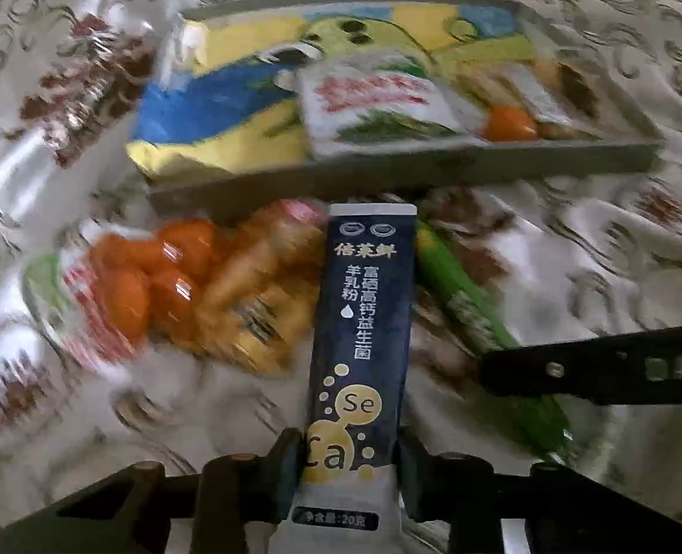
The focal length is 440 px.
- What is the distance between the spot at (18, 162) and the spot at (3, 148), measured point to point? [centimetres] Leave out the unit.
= 6.2
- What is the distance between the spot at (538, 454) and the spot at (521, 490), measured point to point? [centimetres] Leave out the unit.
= 9.9
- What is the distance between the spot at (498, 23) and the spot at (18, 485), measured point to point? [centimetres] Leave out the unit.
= 52.9
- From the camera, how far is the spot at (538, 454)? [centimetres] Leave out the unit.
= 16.0
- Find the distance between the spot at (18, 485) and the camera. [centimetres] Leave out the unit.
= 12.1
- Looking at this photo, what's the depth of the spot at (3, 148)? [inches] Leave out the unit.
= 10.5
